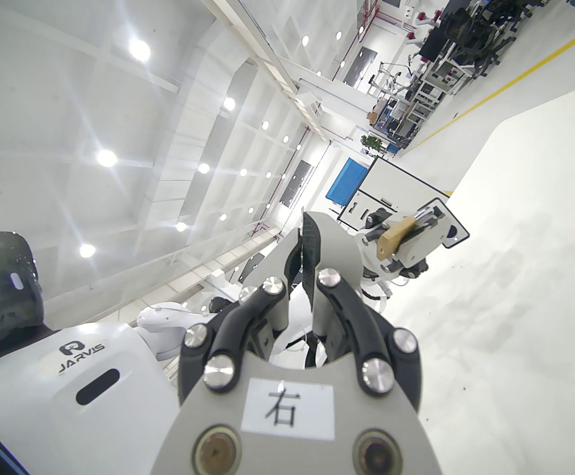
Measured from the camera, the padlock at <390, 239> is 0.19 metres away.
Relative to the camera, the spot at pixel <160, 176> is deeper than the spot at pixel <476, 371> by 3.16 metres.
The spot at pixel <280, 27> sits 3.61 metres from the camera.
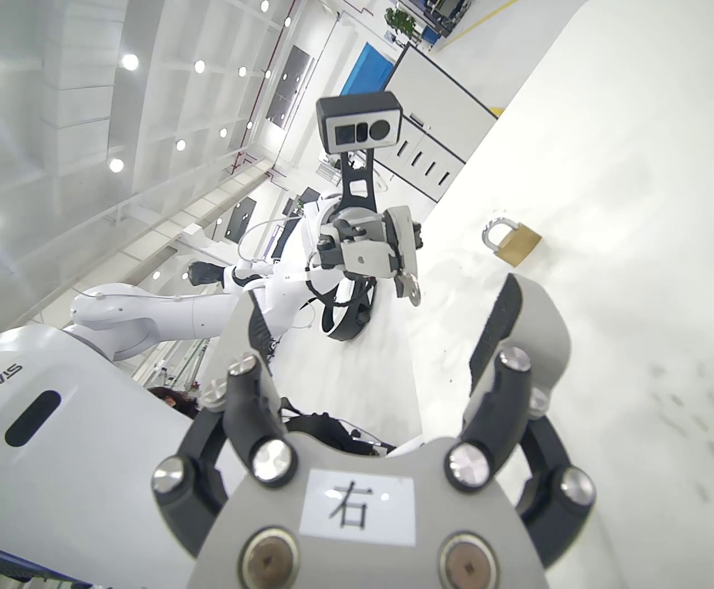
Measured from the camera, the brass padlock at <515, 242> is 0.29 metres away.
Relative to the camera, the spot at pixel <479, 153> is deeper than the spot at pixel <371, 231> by 0.30 metres.
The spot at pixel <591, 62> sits 0.32 metres from the camera.
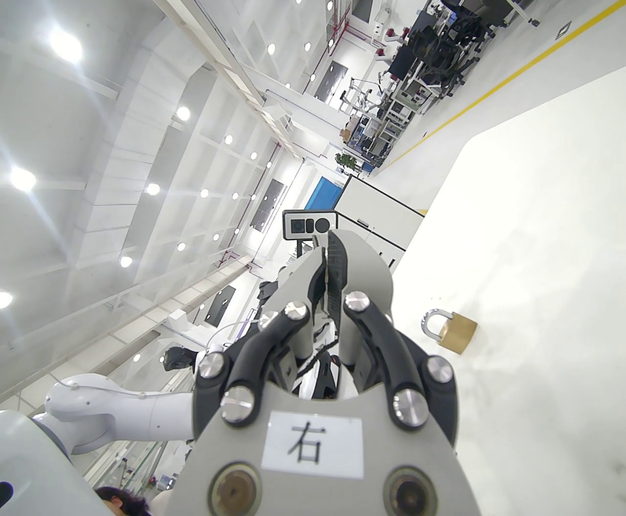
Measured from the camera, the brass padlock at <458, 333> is 0.27 metres away.
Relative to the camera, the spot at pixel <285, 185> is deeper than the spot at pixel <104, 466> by 3.22 metres.
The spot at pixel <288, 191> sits 6.43 metres from the camera.
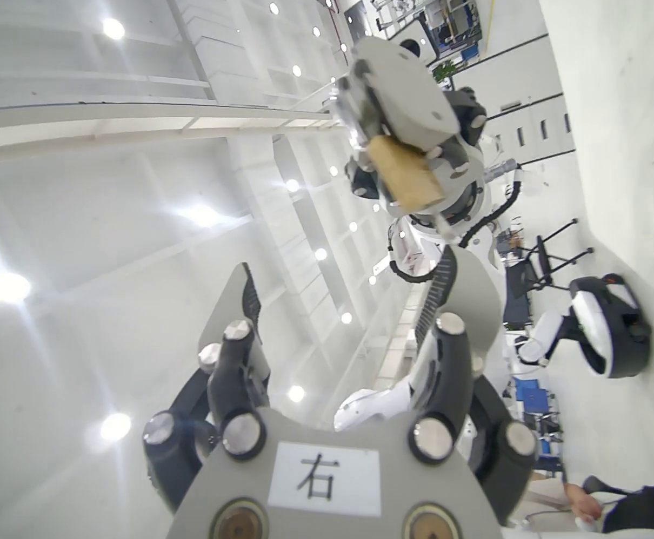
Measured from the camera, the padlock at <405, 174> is 0.11 metres away.
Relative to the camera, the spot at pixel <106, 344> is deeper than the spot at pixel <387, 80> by 2.31 metres.
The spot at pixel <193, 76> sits 3.32 metres from the camera.
